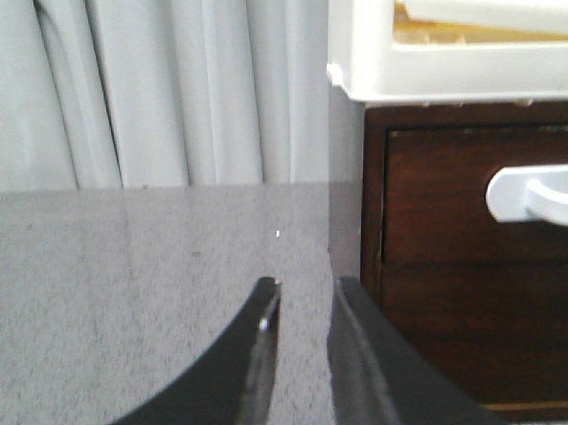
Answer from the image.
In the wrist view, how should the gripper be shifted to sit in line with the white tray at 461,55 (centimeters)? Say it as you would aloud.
Right by eight centimetres; up by four centimetres
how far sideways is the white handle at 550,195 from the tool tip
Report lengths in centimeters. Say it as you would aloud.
Right by thirteen centimetres
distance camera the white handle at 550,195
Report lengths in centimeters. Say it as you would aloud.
Twenty-five centimetres
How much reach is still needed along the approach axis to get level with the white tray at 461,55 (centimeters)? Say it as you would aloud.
Sixteen centimetres
